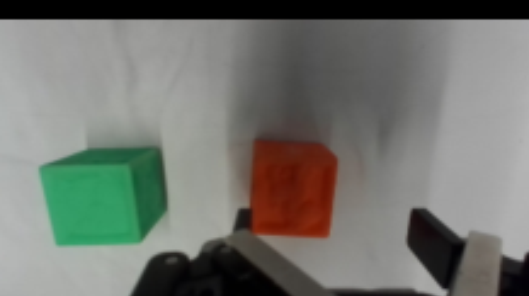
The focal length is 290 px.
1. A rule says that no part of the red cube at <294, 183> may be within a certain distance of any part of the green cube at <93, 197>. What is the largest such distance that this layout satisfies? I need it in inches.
2.8 inches
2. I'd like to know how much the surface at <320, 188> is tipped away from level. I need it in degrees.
5 deg
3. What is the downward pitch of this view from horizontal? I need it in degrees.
81 deg
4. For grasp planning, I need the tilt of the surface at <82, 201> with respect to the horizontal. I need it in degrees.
2 deg
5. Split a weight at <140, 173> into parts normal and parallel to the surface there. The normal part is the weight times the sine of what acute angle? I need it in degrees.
3 deg
